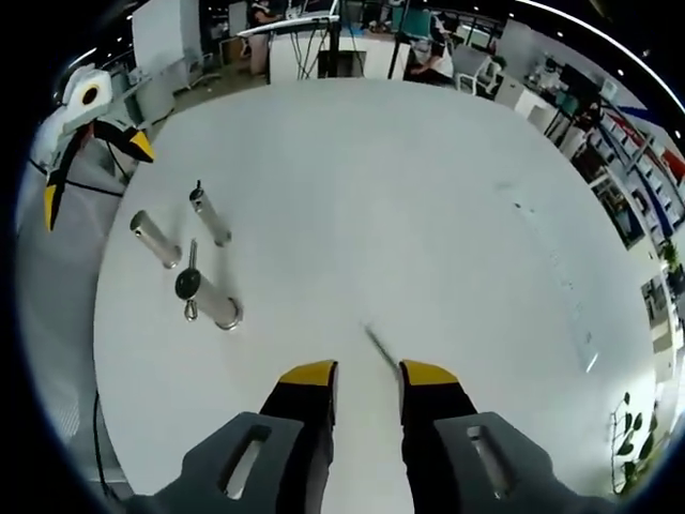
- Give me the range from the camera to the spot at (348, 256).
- around 0.193 metres
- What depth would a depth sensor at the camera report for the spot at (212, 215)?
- around 0.151 metres
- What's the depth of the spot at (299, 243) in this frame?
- around 0.193 metres
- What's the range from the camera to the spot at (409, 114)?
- around 0.349 metres
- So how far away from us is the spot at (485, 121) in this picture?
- around 0.413 metres
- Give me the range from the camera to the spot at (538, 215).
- around 0.264 metres
